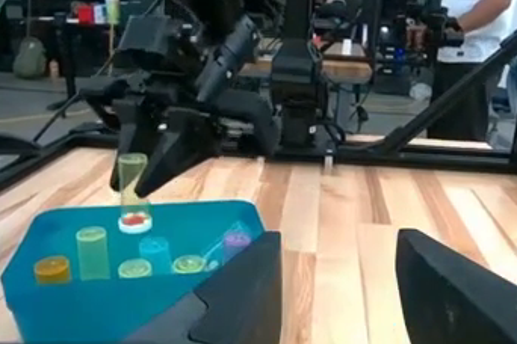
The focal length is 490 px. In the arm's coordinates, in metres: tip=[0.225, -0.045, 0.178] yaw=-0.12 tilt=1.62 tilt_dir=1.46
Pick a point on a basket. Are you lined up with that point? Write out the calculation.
Basket: at (71, 291)
Where the gripper would land if lowered straight down: below the picture
Gap right in the picture ≈ -0.156 m
Gap up in the picture ≈ 0.191 m
Picture right, in the arm's axes = (cos(yaw), sin(yaw)) = (cos(-0.12), sin(-0.12)) = (0.993, -0.120)
Picture up, in the arm's axes = (-sin(yaw), cos(yaw)) = (0.120, 0.993)
Move = gap right * picture right + gap up * picture up = -0.156 * (0.993, -0.120) + 0.191 * (0.120, 0.993) = (-0.132, 0.208) m
Target = tip + move = (0.225, -0.045) + (-0.132, 0.208) = (0.093, 0.163) m
Distance to move = sqrt((-0.132)^2 + 0.208^2) = 0.246 m
Lined up (within 0.02 m)? 0.246 >= 0.02, so no
